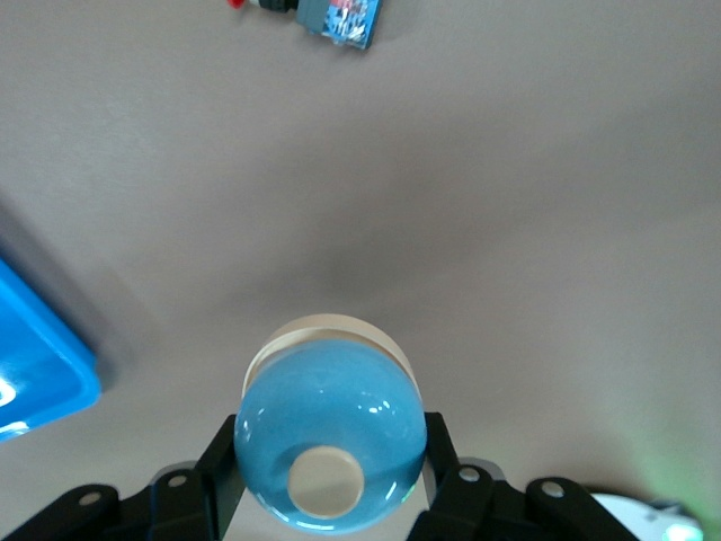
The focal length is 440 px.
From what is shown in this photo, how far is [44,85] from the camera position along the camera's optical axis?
276 millimetres

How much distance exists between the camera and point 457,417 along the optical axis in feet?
1.226

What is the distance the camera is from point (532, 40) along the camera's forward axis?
0.233 m

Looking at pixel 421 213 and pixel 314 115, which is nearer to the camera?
pixel 314 115

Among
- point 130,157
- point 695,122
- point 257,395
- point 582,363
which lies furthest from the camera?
point 582,363

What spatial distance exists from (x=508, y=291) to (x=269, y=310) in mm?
180

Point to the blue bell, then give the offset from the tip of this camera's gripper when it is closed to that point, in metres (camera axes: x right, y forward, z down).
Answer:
(331, 449), offset (0.003, -0.055, -0.015)

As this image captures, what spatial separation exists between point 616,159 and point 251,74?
223mm

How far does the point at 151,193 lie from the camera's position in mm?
305

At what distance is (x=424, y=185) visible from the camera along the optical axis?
0.916 ft

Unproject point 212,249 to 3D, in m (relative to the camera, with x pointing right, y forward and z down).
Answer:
(-0.111, 0.321, -0.017)

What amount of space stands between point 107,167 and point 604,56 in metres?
0.317

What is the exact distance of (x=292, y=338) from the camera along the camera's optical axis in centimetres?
14.1

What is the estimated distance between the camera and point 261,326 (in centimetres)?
35.0

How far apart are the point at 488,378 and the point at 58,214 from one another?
0.353 meters

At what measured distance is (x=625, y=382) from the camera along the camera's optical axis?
0.336m

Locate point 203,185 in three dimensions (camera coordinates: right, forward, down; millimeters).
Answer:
(-109, 297, -59)

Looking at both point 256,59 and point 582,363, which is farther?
point 582,363
